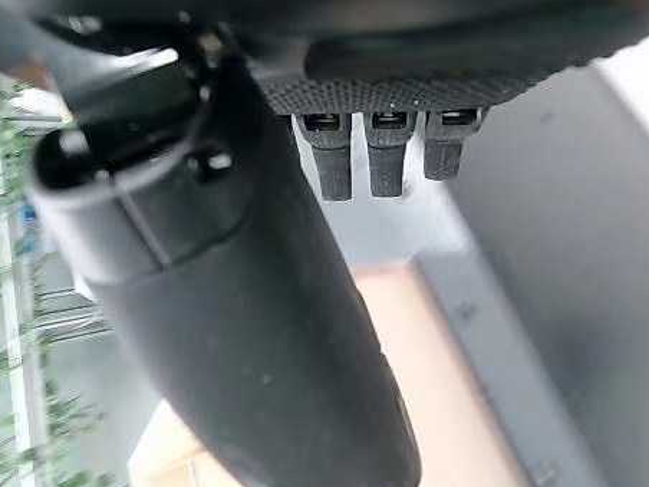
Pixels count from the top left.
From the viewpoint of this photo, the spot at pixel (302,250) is 0.07 m away.
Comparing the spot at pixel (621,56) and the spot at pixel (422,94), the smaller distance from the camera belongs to the spot at pixel (422,94).
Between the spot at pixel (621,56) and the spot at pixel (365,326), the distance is 0.61 m.
